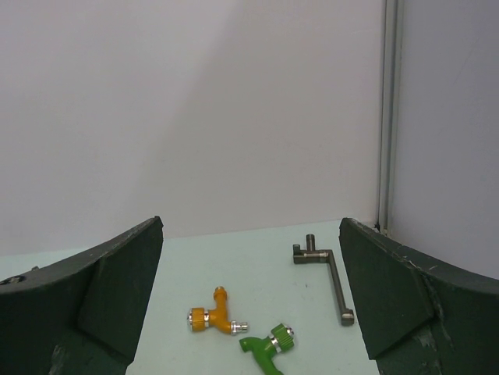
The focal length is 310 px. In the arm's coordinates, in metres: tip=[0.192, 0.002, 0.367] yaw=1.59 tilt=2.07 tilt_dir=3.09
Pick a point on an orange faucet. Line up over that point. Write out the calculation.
Orange faucet: at (201, 318)
Going straight down, the gripper lands: below the image
Gap right in the image ~ -0.135 m
Gap up in the image ~ 0.272 m
Image right, in the arm's axes = (cos(yaw), sin(yaw)) = (cos(1.59), sin(1.59)) = (-0.019, 1.000)
Image up, in the arm's axes = (-sin(yaw), cos(yaw)) = (-1.000, -0.019)
Move = gap right * image right + gap up * image up = -0.135 * (-0.019, 1.000) + 0.272 * (-1.000, -0.019) = (-0.269, -0.140) m
Target = tip + move = (0.192, 0.002) + (-0.269, -0.140) = (-0.077, -0.138) m
Length of the move = sqrt((-0.269)**2 + (-0.140)**2) = 0.303 m
Lined up before moving (within 0.02 m)? 0.303 >= 0.02, so no
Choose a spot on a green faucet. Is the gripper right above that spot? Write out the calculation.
Green faucet: at (279, 341)
Going straight down, the gripper lands: below the image
Gap right in the image ~ -0.004 m
Gap up in the image ~ 0.213 m
Image right, in the arm's axes = (cos(yaw), sin(yaw)) = (cos(1.59), sin(1.59)) = (-0.019, 1.000)
Image up, in the arm's axes = (-sin(yaw), cos(yaw)) = (-1.000, -0.019)
Move = gap right * image right + gap up * image up = -0.004 * (-0.019, 1.000) + 0.213 * (-1.000, -0.019) = (-0.213, -0.008) m
Target = tip + move = (0.192, 0.002) + (-0.213, -0.008) = (-0.021, -0.006) m
Length of the move = sqrt((-0.213)**2 + (-0.008)**2) = 0.213 m
Lined up (within 0.02 m)? 0.213 >= 0.02, so no
